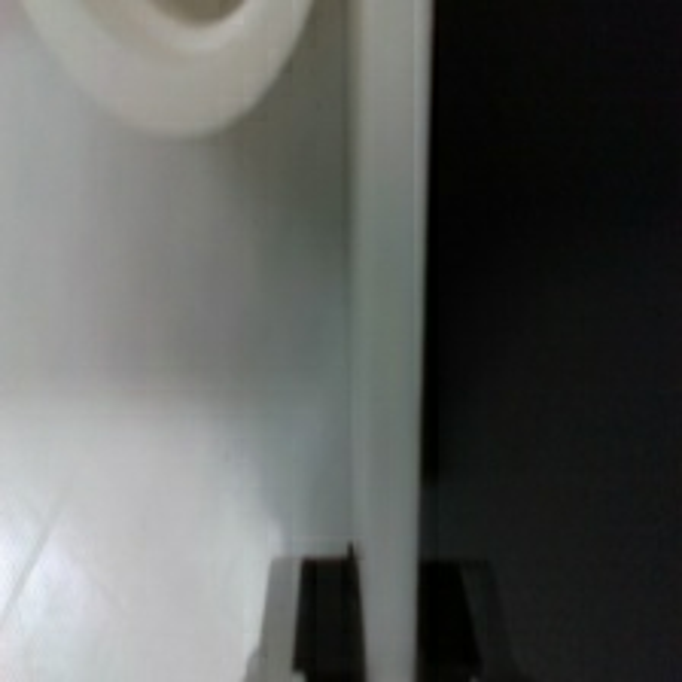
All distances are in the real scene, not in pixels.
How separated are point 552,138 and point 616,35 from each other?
19 mm

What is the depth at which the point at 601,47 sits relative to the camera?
0.367 ft

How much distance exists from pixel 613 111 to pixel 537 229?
2.3cm

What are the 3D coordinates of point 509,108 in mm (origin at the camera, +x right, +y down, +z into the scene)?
(38, -30, 113)

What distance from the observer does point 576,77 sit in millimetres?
113

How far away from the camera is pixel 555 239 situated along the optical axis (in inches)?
4.67

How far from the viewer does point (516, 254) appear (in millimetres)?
119

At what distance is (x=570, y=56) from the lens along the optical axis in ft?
0.366

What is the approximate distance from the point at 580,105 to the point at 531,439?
1.91 inches

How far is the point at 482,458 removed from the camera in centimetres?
12.7

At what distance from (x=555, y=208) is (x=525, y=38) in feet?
0.079

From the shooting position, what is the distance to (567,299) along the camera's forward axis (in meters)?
0.121

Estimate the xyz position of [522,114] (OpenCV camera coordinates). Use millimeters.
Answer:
(41, -29, 113)

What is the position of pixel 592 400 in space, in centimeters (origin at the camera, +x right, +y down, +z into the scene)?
(6.5, 1.0, 12.7)

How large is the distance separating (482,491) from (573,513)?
1.04 inches

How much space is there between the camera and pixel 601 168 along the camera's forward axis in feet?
0.382

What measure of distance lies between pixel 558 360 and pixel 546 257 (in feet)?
0.053

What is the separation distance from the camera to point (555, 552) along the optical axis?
0.134 meters
